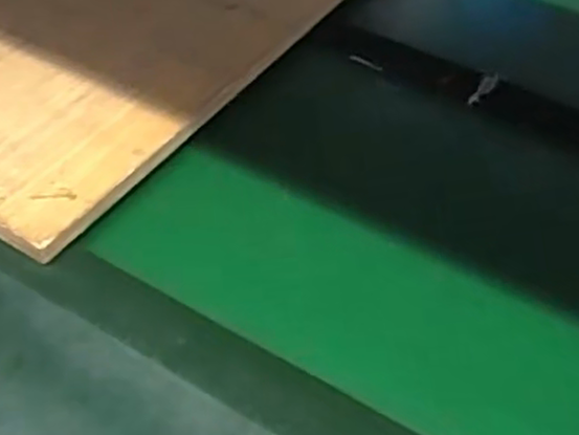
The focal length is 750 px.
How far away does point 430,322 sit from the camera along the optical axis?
1.474 ft

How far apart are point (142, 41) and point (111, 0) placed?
74mm

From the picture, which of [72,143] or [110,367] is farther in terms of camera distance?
[72,143]

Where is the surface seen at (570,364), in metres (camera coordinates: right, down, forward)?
(0.157, 0.083, 0.434)

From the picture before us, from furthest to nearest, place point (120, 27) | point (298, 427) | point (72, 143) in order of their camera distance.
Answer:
1. point (120, 27)
2. point (72, 143)
3. point (298, 427)

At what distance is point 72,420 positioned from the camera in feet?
1.199

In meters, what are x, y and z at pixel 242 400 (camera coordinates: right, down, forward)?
(-0.025, 0.095, 0.388)

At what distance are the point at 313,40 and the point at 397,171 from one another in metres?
0.136

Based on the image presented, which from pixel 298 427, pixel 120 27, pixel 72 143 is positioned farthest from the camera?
pixel 120 27

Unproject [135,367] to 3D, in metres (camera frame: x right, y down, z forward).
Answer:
(-0.082, 0.079, 0.391)

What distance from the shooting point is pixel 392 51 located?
62.9 centimetres

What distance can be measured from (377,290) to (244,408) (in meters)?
0.120

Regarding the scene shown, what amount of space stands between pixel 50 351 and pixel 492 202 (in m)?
0.379

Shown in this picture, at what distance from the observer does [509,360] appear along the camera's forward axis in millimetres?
436

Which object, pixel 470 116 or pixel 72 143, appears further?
pixel 470 116

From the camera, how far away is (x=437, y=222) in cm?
63.3

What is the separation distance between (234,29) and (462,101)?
0.190 meters

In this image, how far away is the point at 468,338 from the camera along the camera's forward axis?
0.445m

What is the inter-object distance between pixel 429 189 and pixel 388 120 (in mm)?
66

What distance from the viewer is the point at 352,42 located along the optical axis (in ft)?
2.121

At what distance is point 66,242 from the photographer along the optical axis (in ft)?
1.444

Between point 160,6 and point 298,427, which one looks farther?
point 160,6

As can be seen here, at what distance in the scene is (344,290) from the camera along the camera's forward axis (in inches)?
18.07
